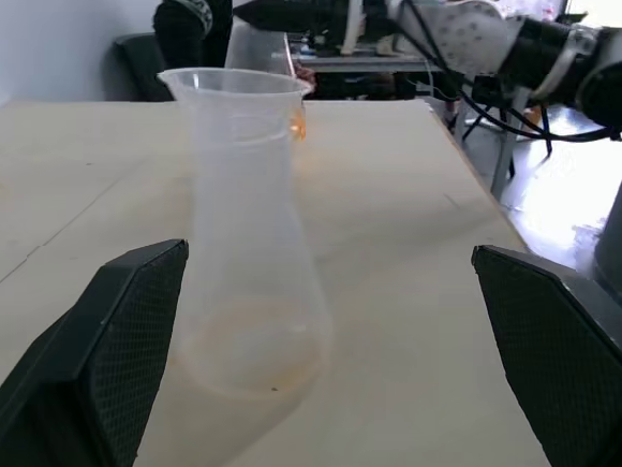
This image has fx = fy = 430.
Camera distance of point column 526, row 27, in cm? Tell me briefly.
About 35.6 cm.
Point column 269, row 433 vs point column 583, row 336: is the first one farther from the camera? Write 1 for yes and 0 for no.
1
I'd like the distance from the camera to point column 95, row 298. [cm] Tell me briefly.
Estimated at 6.6 cm.
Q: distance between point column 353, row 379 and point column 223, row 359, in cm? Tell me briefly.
About 6.9 cm apart.
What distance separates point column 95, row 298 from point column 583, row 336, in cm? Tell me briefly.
~7.6 cm
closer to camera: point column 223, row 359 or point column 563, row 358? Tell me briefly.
Point column 563, row 358, it seems.
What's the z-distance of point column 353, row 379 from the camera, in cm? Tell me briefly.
21.2 cm or so.
